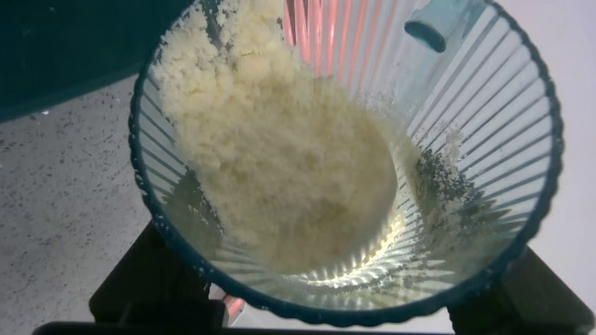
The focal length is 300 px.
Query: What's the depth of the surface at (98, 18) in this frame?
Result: 136 mm
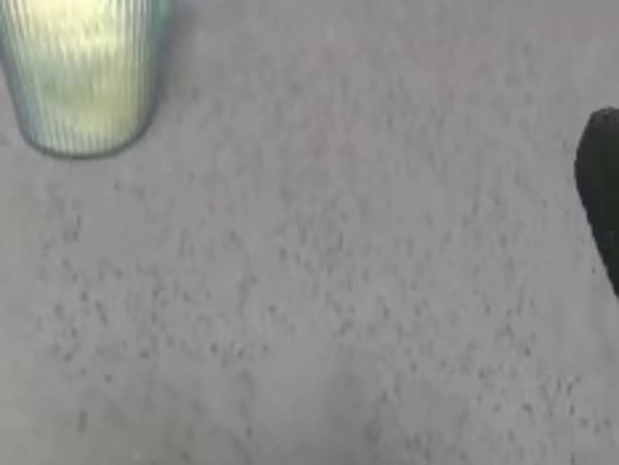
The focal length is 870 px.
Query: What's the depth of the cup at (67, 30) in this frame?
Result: 348 mm
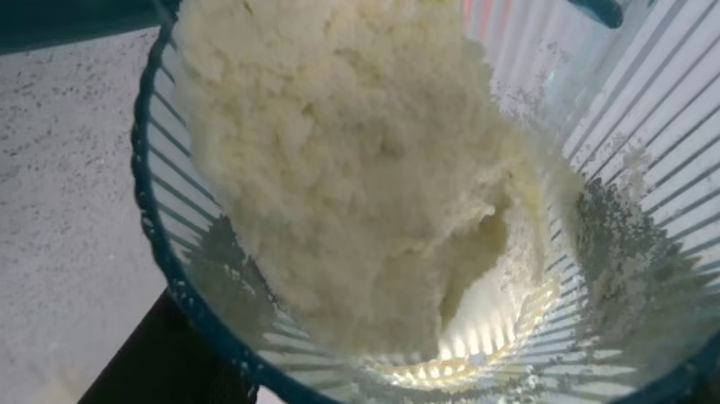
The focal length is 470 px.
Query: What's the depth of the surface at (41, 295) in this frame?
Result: 397 mm
